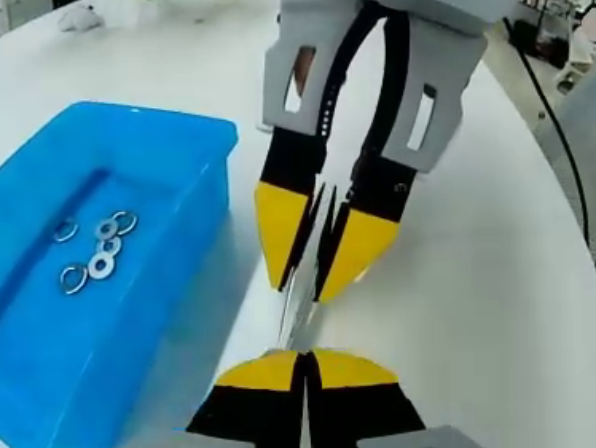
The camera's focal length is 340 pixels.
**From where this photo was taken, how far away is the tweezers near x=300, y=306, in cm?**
15.5 centimeters.

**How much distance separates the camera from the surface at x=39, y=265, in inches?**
5.8 inches.

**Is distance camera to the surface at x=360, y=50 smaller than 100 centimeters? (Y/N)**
Y.

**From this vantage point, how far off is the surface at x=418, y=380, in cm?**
13.1 centimeters.

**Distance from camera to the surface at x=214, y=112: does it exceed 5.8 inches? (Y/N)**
Y.

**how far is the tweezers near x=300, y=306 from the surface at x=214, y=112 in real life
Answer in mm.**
187 millimeters.

